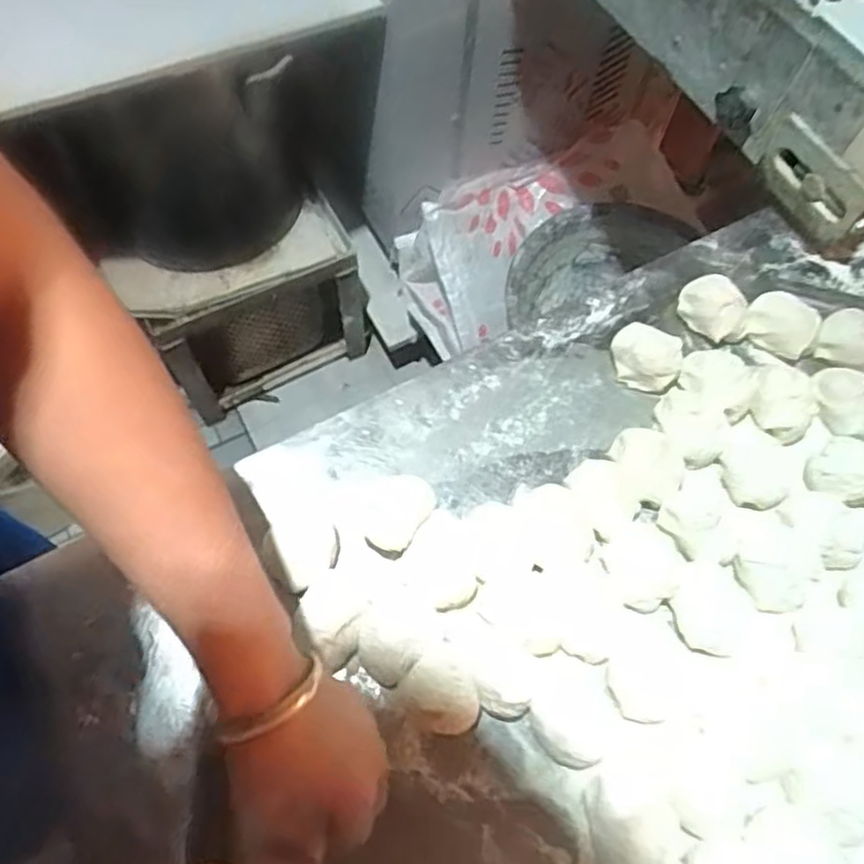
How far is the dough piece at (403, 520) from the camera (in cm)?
47.8
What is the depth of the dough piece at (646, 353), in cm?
53.1
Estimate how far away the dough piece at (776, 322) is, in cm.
54.9
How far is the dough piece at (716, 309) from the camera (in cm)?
56.0
